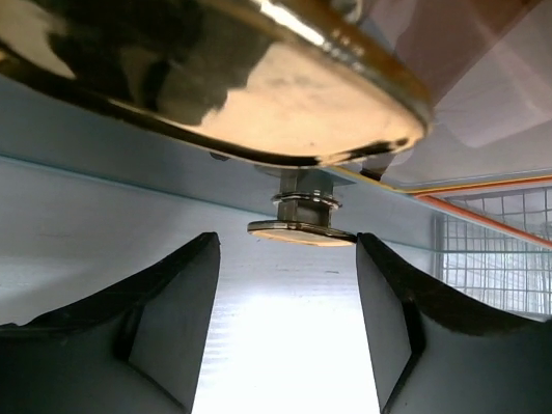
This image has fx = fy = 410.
Say the depth of the small brass knob at (x=303, y=231). (Unit: mm) Return JSON. Answer: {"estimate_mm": 134}
Depth-wise, which is further back, the spot at pixel (x=165, y=278) or the spot at pixel (x=426, y=264)? Return JSON. Answer: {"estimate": "spot at pixel (x=426, y=264)"}
Let me know the depth of the spot at pixel (x=265, y=211). (Unit: mm) Return JSON. Answer: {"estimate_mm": 188}
which one is more distant the spot at pixel (x=408, y=399) or the spot at pixel (x=346, y=275)
Return JSON. Answer: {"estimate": "spot at pixel (x=346, y=275)"}
What depth would a depth sensor at the camera report for the spot at pixel (x=415, y=163) in mm? Return JSON. Answer: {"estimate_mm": 92}
The spot at pixel (x=384, y=284) is how far from the camera in mm? Return JSON. Answer: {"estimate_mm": 94}
Length of the straight line joining the spot at pixel (x=384, y=284) and the small brass knob at (x=303, y=231) in mm? Return JSON. Answer: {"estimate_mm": 44}
